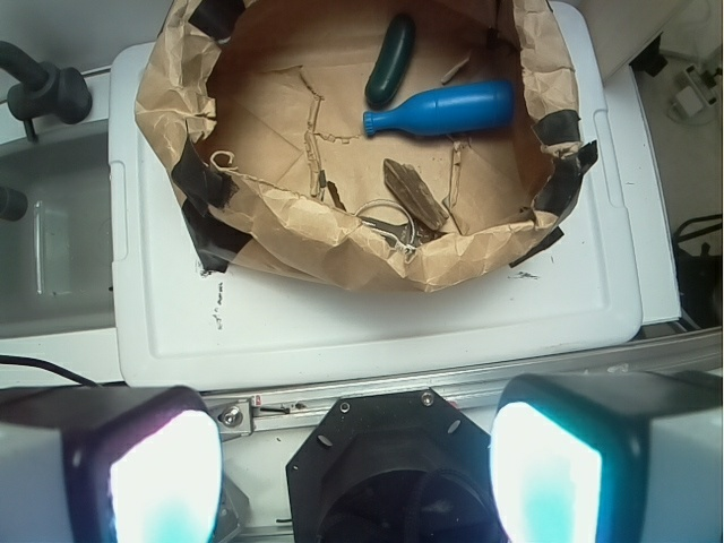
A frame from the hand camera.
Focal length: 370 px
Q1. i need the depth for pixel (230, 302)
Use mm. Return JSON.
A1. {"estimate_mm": 292}

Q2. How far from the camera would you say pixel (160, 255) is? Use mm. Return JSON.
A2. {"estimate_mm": 297}

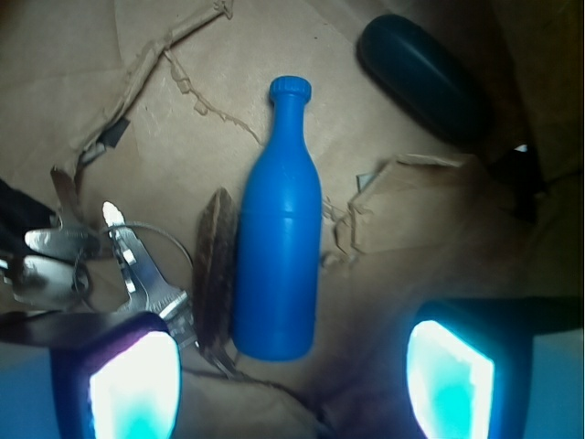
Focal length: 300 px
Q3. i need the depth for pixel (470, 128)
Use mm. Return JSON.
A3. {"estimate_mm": 130}

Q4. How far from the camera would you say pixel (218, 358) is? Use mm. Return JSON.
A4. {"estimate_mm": 136}

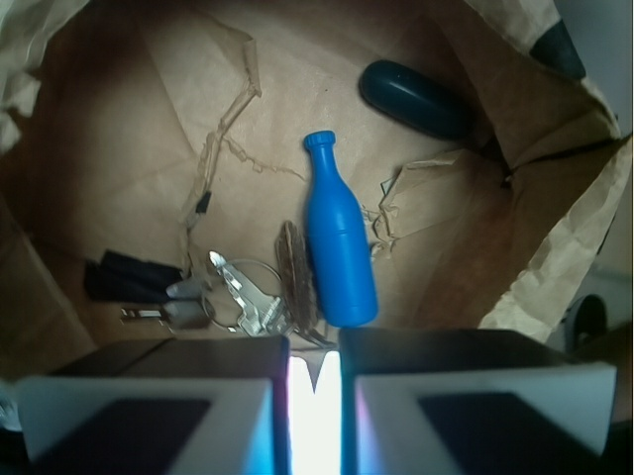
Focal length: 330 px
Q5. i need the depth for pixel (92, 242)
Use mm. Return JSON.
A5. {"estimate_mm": 182}

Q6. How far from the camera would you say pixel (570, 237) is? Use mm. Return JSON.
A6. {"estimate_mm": 115}

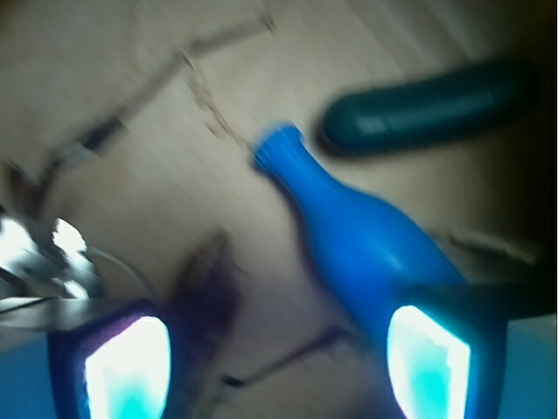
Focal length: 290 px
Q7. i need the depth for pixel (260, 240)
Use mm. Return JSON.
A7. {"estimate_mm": 103}

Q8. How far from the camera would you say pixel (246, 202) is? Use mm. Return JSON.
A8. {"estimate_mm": 102}

